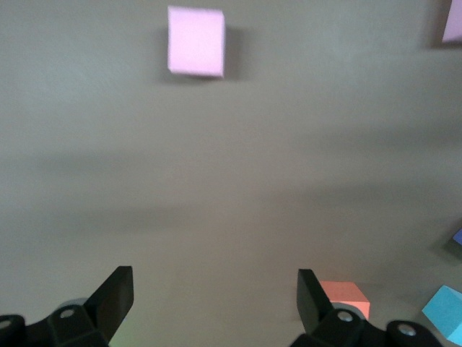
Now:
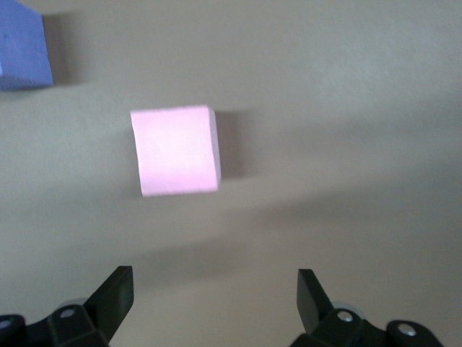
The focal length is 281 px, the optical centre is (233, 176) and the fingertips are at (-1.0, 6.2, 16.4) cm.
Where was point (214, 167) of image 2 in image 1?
[220, 57]
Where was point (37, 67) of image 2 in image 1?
out of view
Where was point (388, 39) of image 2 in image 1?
out of view
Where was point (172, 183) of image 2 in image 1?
[190, 64]
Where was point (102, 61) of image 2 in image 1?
out of view
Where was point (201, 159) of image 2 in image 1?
[213, 50]
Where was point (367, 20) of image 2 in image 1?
out of view
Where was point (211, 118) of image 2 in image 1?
[223, 22]
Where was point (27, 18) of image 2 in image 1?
out of view
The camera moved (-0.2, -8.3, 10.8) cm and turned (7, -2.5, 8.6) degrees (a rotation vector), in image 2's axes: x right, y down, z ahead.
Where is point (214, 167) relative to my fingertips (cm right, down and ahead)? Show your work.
In image 1: (220, 57)
Lens distortion: small
With the camera's turn undone = (220, 57) rotated by (-7, 2.5, -8.6) degrees = (218, 98)
Shift in y = 98 - 167 = -69 px
Pixels from centre = 98 - 176 = -78 px
Depth = (focal length × move down - pixels from centre × move ahead) / shift = (281 × (-8.3) - (-78) × 10.8) / (-69) = (-2332.3 - (-842.4)) / (-69) = -1489.9 / (-69) = 21.6 cm
Right of the camera = (x - centre x) × depth / focal length = (214 - 233) × 21.6 / 281 = -1.5 cm
Down from the camera = (y - centre y) × depth / focal length = (167 - 176) × 21.6 / 281 = -0.7 cm
Offset = (right, down, depth) - fingertips = (-1.5, -0.7, 21.6) - (-1.0, 6.2, 16.4) = (-0.5, -6.9, 5.2) cm
Would closing now pinch that exact spot? no
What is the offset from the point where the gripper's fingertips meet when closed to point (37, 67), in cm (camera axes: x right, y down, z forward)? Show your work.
In image 1: out of view, so can't triangulate
Depth by eye ≈ 24.1 cm
Right of the camera ≈ -17.0 cm
Down from the camera ≈ -9.5 cm
Offset = (right, down, depth) - fingertips = (-17.0, -9.5, 24.1) - (-1.0, 6.2, 16.4) = (-16.0, -15.7, 7.7) cm
Would closing now pinch that exact spot? no
